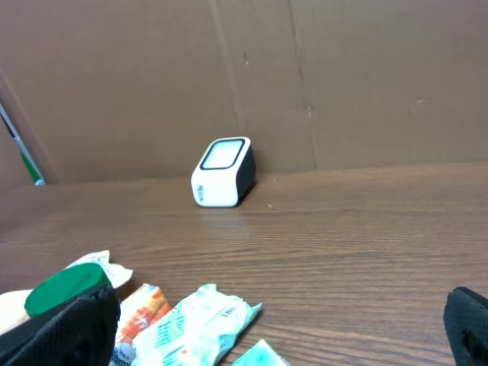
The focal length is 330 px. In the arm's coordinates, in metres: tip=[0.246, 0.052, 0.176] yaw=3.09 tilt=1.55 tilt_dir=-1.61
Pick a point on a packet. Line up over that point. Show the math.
Packet: pixel (191, 337)
Going straight down, the gripper lands: below the picture
Error right in the picture ~ -0.123 m
Error up in the picture ~ 0.140 m
Picture right, in the arm's axes = (cos(yaw), sin(yaw)) = (cos(3.09), sin(3.09)) = (-0.999, 0.052)
Picture up, in the arm's axes = (-sin(yaw), cos(yaw)) = (-0.052, -0.999)
Move = error right * picture right + error up * picture up = -0.123 * (-0.999, 0.052) + 0.140 * (-0.052, -0.999) = (0.116, -0.146) m
Target = tip + move = (0.246, 0.052) + (0.116, -0.146) = (0.362, -0.094) m
Length of the move = sqrt(0.116**2 + (-0.146)**2) = 0.186 m
Already lined up (within 0.02 m)? 0.186 >= 0.02, so no
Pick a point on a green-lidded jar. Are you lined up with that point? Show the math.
Green-lidded jar: pixel (80, 278)
Going straight down, the gripper lands: below the picture
Error right in the picture ~ -0.225 m
Error up in the picture ~ 0.171 m
Picture right, in the arm's axes = (cos(yaw), sin(yaw)) = (cos(3.09), sin(3.09)) = (-0.999, 0.052)
Picture up, in the arm's axes = (-sin(yaw), cos(yaw)) = (-0.052, -0.999)
Move = error right * picture right + error up * picture up = -0.225 * (-0.999, 0.052) + 0.171 * (-0.052, -0.999) = (0.216, -0.183) m
Target = tip + move = (0.246, 0.052) + (0.216, -0.183) = (0.462, -0.131) m
Length of the move = sqrt(0.216**2 + (-0.183)**2) = 0.283 m
Lined up (within 0.02 m)? 0.283 >= 0.02, so no
